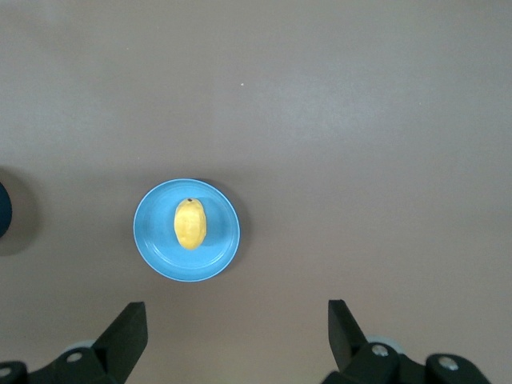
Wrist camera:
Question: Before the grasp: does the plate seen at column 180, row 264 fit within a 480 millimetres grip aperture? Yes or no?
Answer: Yes

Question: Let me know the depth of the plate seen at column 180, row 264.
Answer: 59 centimetres

